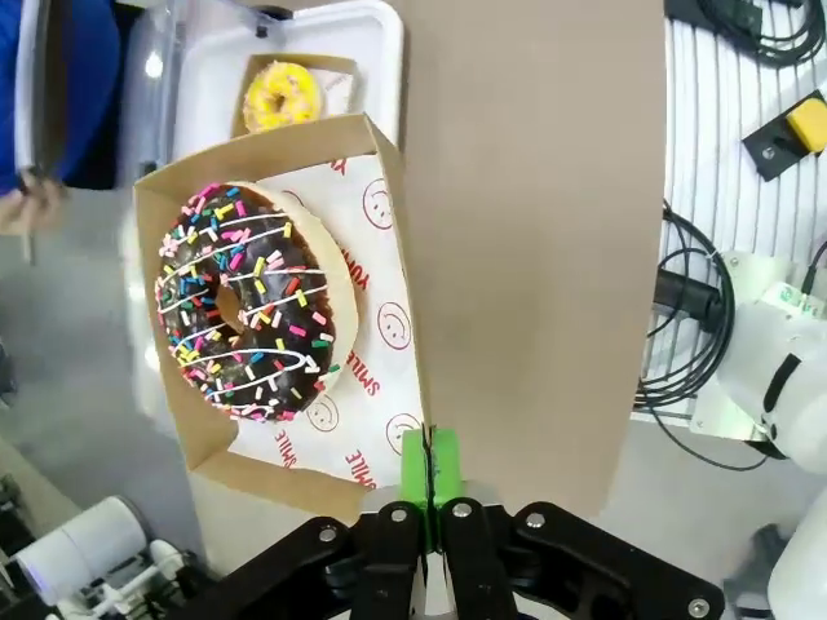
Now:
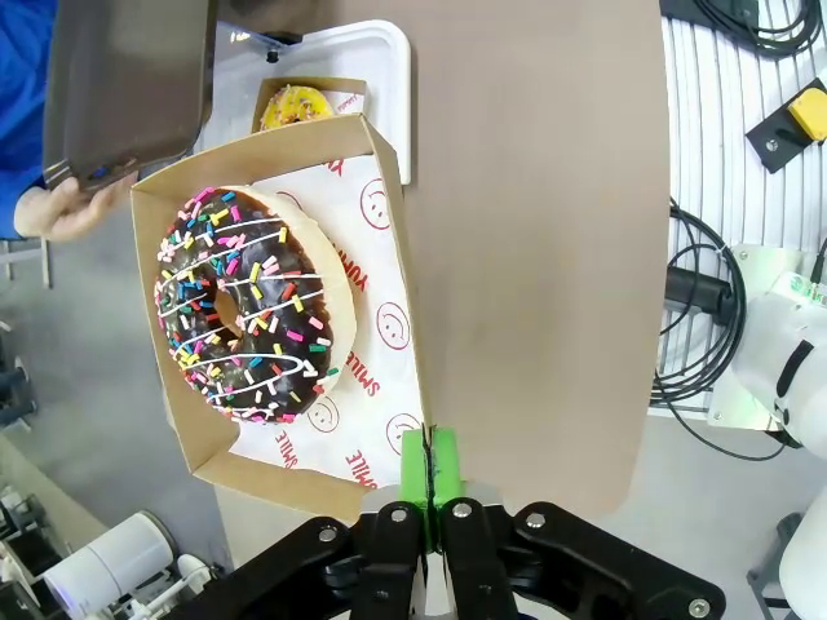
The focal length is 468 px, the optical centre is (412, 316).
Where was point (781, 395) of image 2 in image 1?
[768, 410]
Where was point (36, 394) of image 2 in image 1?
[15, 374]
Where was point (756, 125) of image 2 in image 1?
[753, 132]
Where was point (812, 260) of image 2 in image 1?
[803, 271]
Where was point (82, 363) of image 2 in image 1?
[61, 343]
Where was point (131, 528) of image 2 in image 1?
[105, 512]
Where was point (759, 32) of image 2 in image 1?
[761, 40]
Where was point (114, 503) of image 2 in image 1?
[89, 486]
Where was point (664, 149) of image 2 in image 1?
[660, 148]
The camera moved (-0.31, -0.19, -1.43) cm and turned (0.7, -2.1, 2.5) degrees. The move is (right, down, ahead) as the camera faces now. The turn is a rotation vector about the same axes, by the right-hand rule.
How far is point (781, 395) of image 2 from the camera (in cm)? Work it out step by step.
Match in image 1: (768, 410)
Lens distortion: too large to triangulate
Depth by eye ≈ 33.8 cm
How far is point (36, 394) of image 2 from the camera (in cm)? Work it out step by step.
Match in image 1: (15, 374)
Lens distortion: too large to triangulate
Depth by eye ≈ 293.0 cm
